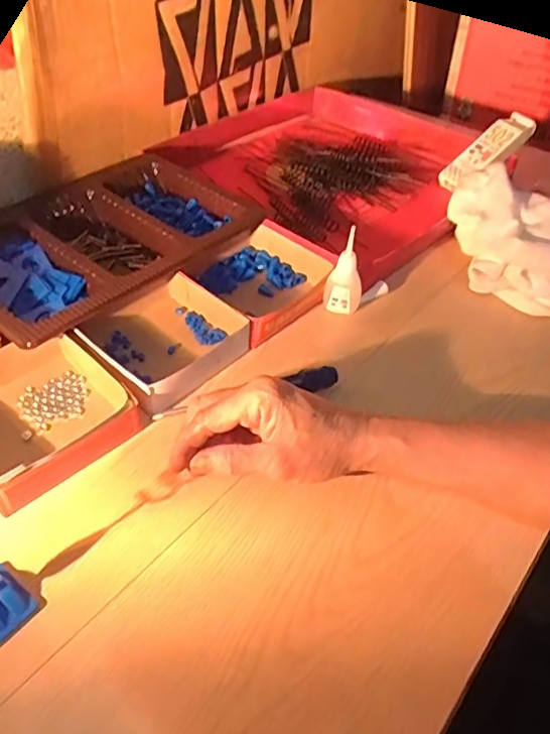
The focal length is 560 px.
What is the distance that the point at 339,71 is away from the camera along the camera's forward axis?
1.046 m

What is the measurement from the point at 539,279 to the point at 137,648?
0.483 metres

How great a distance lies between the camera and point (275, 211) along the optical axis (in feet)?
2.166

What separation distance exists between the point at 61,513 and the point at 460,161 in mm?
591

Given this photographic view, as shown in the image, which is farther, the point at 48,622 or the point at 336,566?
the point at 336,566

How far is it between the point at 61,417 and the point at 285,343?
8.05 inches

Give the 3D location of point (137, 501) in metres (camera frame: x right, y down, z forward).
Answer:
(-0.099, 0.097, 0.405)

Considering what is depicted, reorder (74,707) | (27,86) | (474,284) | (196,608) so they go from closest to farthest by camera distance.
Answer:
(74,707), (196,608), (27,86), (474,284)

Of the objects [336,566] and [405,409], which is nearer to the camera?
[336,566]

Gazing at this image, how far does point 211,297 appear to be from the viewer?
1.672ft

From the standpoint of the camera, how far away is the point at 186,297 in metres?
0.539

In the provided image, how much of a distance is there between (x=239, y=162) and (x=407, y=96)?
1.142 feet

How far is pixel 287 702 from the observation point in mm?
324

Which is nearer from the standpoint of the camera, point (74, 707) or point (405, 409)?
point (74, 707)

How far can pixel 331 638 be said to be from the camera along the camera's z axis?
350 millimetres

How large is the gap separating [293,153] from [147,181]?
0.204 meters

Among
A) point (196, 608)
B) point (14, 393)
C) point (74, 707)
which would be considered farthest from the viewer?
point (14, 393)

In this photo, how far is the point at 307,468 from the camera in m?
0.388

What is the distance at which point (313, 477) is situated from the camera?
395mm

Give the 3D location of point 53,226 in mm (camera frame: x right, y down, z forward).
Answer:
(-230, -146, 585)

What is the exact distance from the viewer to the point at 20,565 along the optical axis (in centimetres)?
37.6

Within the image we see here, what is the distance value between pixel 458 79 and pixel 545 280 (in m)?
0.454

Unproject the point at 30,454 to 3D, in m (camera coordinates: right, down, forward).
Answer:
(-0.185, 0.066, 0.427)
